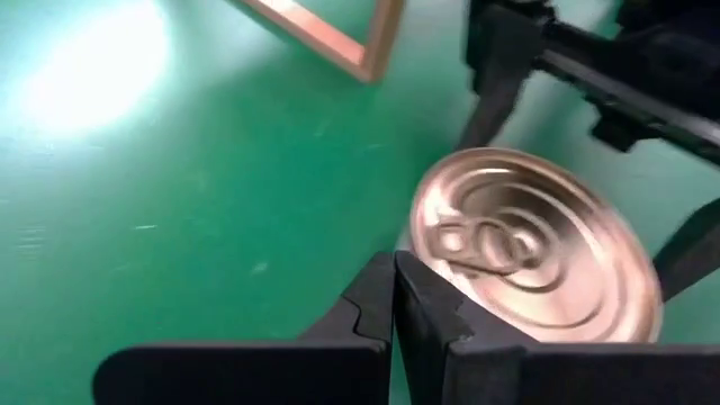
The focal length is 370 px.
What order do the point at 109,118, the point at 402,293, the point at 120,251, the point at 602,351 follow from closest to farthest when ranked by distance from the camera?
the point at 602,351 < the point at 402,293 < the point at 120,251 < the point at 109,118

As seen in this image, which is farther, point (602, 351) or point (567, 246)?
point (567, 246)

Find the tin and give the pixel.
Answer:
(433, 264)

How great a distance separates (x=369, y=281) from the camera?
0.08 meters

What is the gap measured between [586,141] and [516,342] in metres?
0.23

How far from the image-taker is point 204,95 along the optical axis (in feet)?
0.64

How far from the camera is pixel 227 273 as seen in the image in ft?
0.46

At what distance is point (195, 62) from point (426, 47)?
0.518 ft

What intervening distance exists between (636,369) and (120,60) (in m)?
0.25

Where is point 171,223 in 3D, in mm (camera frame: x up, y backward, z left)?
(-7, -148, 78)

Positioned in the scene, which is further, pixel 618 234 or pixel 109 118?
pixel 109 118

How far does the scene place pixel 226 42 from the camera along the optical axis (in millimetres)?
225

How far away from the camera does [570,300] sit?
11.0cm

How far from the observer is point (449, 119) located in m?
0.22

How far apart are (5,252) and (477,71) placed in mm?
221

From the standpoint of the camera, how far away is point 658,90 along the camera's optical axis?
0.466 ft

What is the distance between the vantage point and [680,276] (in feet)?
0.41

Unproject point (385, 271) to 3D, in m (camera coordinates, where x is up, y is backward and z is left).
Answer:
(-0.016, -0.087, -0.005)
